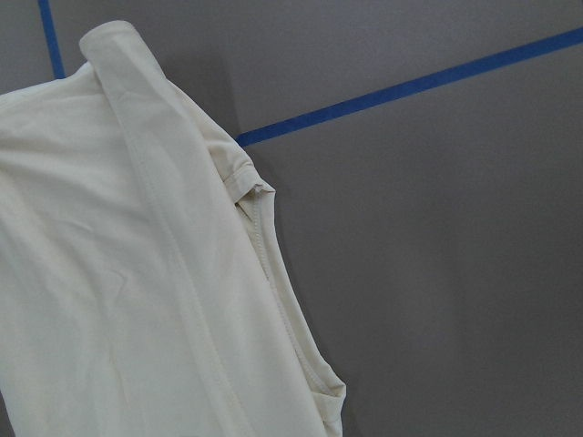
**What's the range from the camera to the spot at pixel (x=479, y=307)?**
28.7 cm

**What's the range from the camera to the spot at pixel (x=8, y=206)?**
34.0 cm

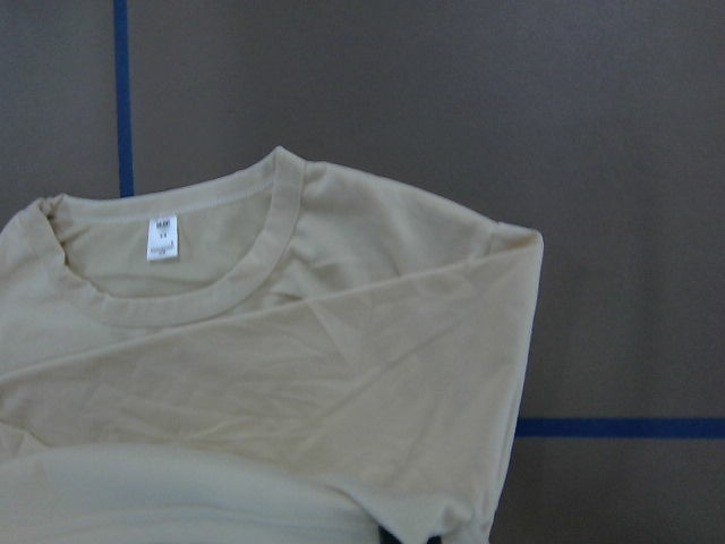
**What's the range from the camera to the spot at pixel (x=404, y=290)?**
28.5 cm

**What's the range from the camera to the spot at pixel (x=22, y=373)?**
34.6 cm

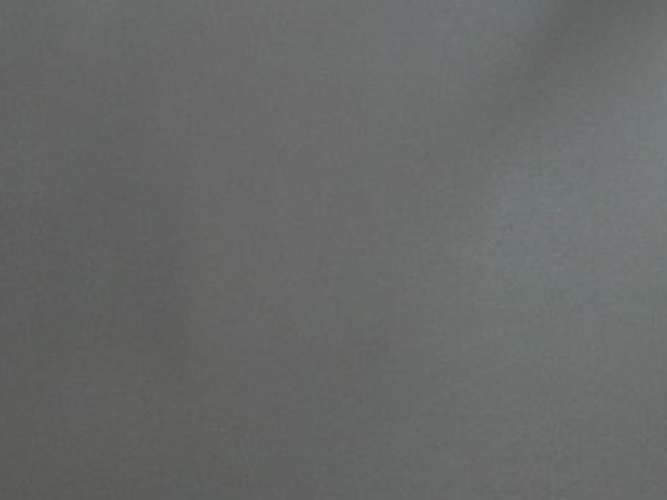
**What's the range from the camera to the spot at pixel (x=425, y=53)?**
37.1 cm

**What's the range from the camera to the spot at pixel (x=560, y=187)?**
36.4 cm

